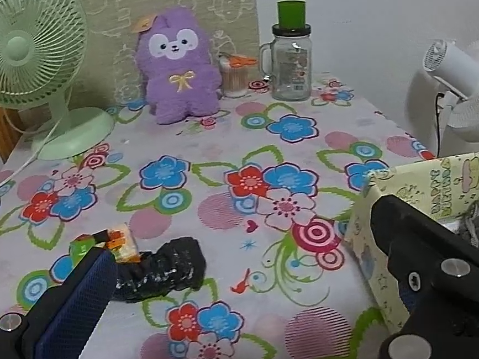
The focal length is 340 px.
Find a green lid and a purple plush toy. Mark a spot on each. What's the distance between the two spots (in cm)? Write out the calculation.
Green lid: pixel (291, 13), depth ≈ 56.6 cm
Purple plush toy: pixel (178, 69), depth ≈ 57.2 cm
Gap across the image ≈ 22.4 cm
Depth gap = 57.2 - 56.6 = 0.6 cm
Total distance = √(gap across the image² + depth gap²) = √(22.4² + 0.6²) = 22.4 cm
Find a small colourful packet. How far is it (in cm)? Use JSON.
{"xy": [117, 240], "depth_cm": 32.7}
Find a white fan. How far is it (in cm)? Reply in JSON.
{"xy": [476, 91], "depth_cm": 70.8}
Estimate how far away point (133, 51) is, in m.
0.647
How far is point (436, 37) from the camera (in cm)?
82.8
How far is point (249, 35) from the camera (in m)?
0.701
